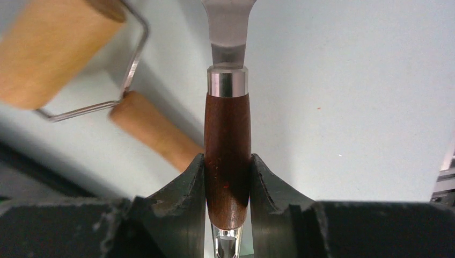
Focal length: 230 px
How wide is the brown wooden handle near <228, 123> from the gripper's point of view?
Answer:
~24mm
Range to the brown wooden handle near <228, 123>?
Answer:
~112mm
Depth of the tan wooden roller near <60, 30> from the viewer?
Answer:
~122mm
